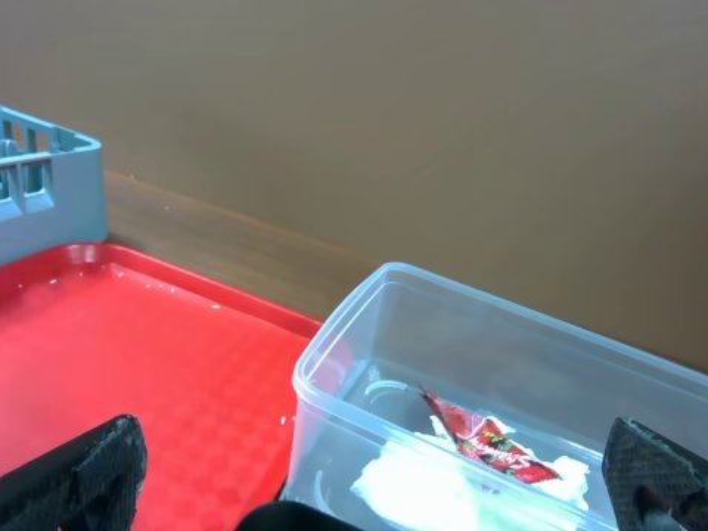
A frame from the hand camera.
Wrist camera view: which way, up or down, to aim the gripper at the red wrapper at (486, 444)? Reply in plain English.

That's a move down.

